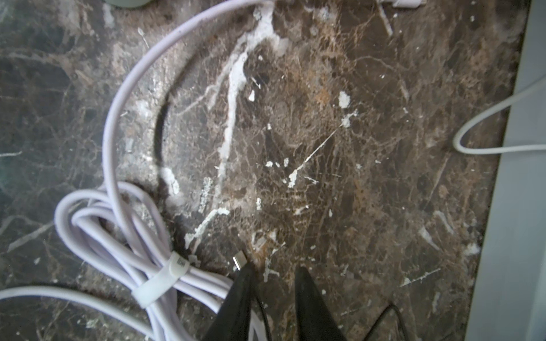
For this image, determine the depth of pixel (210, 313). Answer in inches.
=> 4.7in
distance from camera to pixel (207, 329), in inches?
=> 4.7in
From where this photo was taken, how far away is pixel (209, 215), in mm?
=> 114mm
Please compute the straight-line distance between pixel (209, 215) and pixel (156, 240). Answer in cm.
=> 2.8cm
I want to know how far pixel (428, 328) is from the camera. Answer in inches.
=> 5.8in
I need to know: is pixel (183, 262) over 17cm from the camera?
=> No
